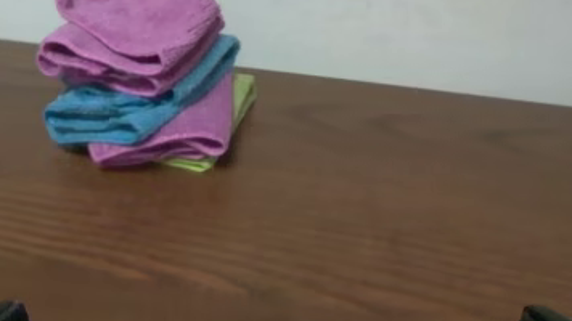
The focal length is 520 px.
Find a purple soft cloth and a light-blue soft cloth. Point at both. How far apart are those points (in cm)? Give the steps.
Purple soft cloth: pixel (193, 137), depth ≈ 40.9 cm
Light-blue soft cloth: pixel (93, 114), depth ≈ 40.6 cm
Offset in the image plane ≈ 7.9 cm
Depth offset = 40.9 − 40.6 = 0.3 cm
Total distance = √(offset in the image plane² + depth offset²) = √(7.9² + 0.3²) = 7.9 cm
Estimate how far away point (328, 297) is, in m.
0.326
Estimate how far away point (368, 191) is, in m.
0.427
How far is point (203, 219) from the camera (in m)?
0.385
